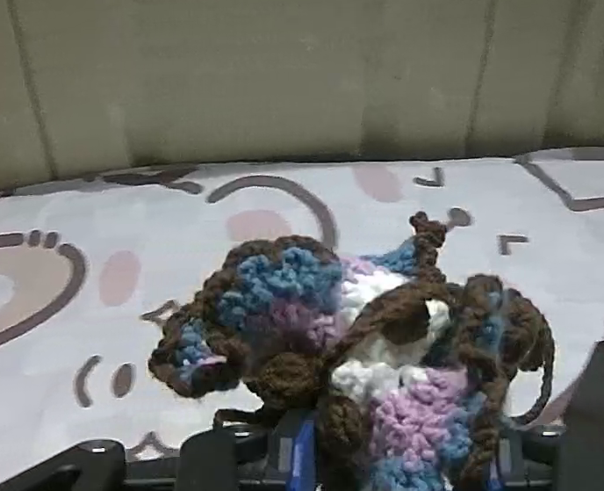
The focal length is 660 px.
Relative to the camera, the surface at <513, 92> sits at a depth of 47 cm.
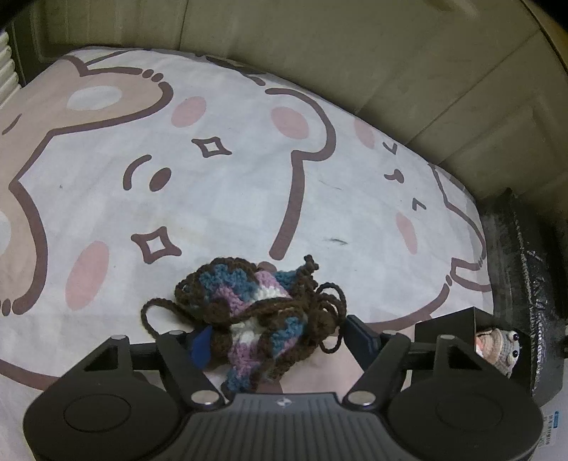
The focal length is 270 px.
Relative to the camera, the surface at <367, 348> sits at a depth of 11 cm.
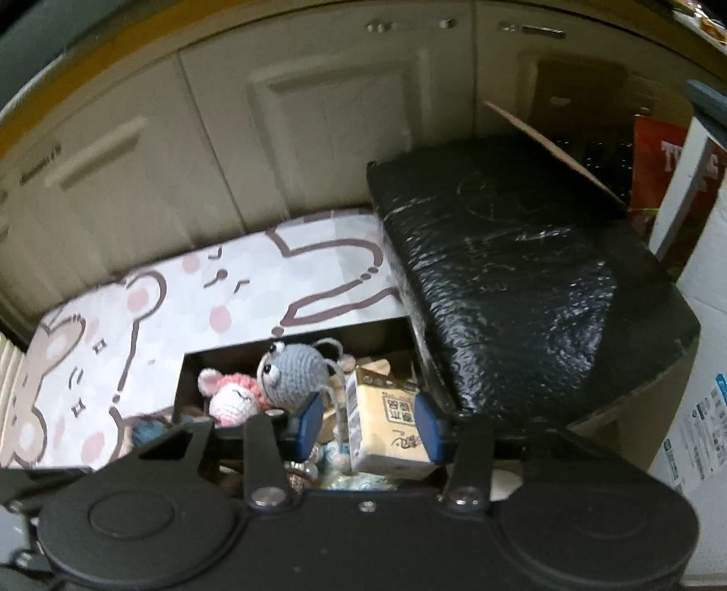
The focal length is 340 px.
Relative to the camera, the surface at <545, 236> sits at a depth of 26 cm.
